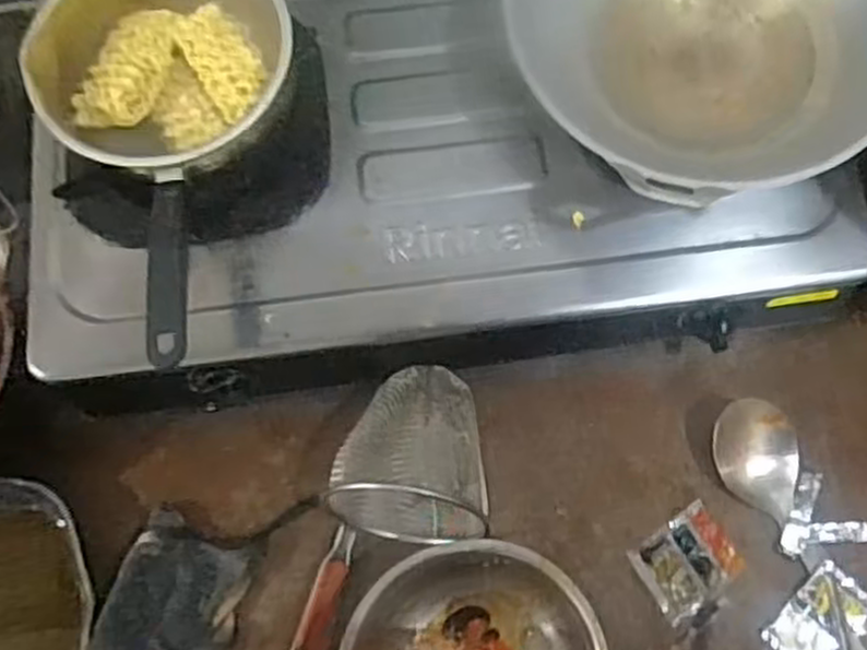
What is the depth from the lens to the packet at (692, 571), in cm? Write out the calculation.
Edge pixels: (649, 593), (729, 537)
Physical size across the line of sight ≈ 8.6 cm
Size in the image = √((729 - 649)² + (593 - 537)²) = 98 px
Focal length ≈ 840 px
Distance from the camera = focal length × physical size / size in the image = 840 × 8.6 / 98 = 73.7 cm
